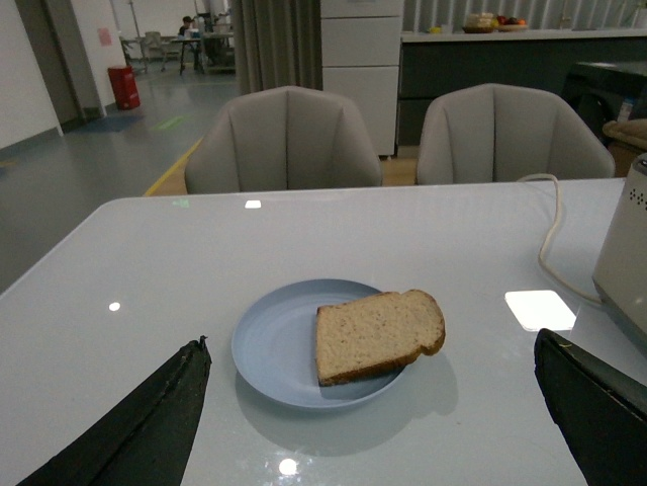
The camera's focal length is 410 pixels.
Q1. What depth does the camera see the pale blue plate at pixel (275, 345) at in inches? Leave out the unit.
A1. 17.7

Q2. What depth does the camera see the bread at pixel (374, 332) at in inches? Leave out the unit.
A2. 16.5

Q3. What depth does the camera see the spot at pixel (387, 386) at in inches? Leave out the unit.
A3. 14.3

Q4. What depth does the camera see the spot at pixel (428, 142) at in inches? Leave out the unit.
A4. 38.0

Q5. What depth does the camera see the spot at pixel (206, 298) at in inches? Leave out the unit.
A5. 21.4

